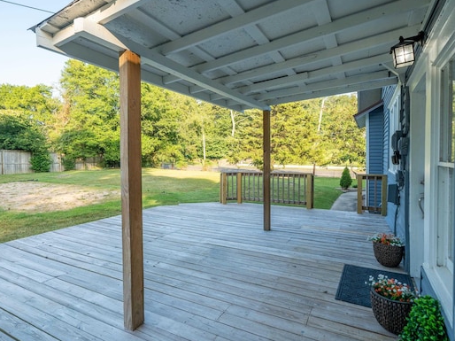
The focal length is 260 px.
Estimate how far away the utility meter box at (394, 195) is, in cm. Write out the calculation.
Opposite edges: (395, 183), (395, 204)
True span ≈ 25.2 cm
Span in pixels = 204 − 183 = 21 px
Distance from the camera = focal length × true span / span in pixels = 260 × 25.2 / 21 = 312.0 cm
